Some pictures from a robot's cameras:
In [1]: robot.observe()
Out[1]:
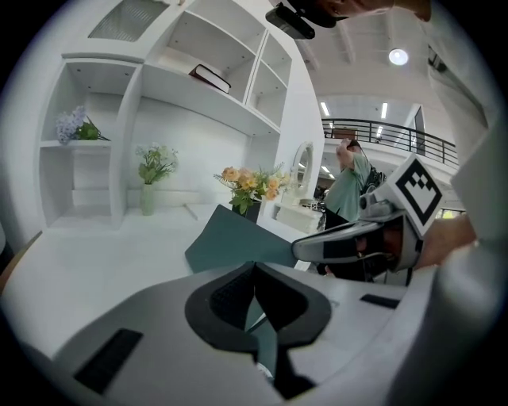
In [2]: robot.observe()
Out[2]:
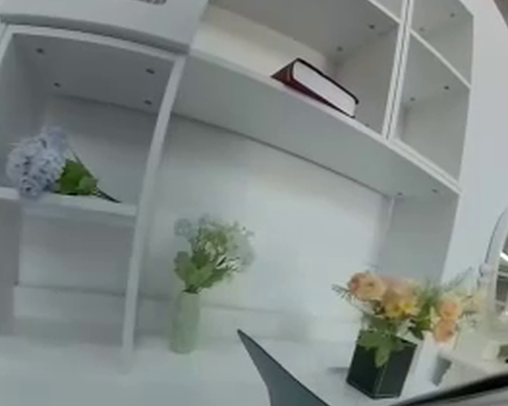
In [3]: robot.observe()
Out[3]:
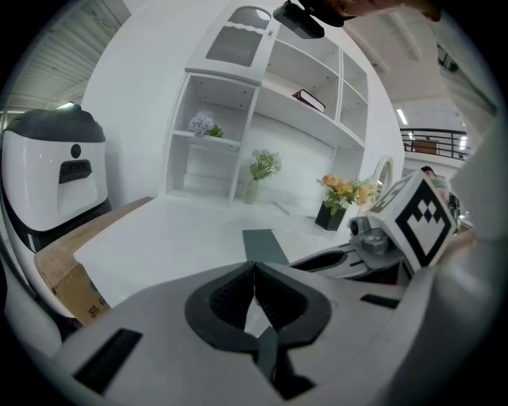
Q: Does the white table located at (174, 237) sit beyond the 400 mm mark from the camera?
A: No.
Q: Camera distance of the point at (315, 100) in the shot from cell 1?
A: About 1393 mm.
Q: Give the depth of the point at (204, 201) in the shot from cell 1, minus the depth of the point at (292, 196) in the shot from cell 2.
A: -117 mm.
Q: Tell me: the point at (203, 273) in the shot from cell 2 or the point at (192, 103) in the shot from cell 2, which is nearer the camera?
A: The point at (203, 273) in the shot from cell 2.
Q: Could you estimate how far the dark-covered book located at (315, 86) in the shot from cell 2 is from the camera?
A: About 545 mm.
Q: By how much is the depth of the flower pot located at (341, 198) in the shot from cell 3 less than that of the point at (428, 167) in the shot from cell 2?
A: 243 mm.
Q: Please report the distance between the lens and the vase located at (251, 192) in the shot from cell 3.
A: About 600 mm.
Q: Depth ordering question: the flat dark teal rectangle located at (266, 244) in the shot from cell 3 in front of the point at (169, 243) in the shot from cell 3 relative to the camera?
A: No.
